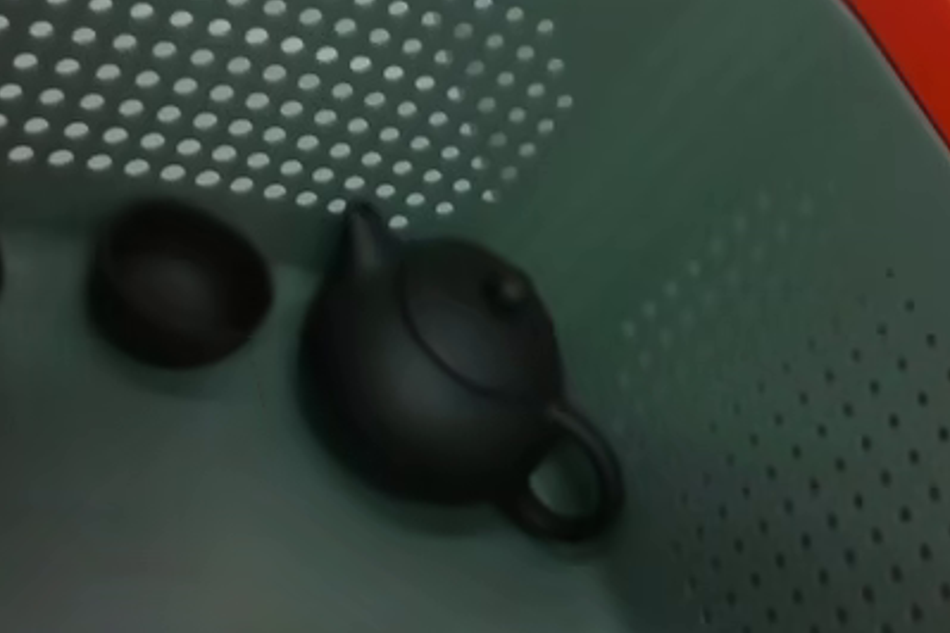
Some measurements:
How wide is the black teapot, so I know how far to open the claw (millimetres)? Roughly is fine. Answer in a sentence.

The span of the black teapot from edge to edge is 86 mm.

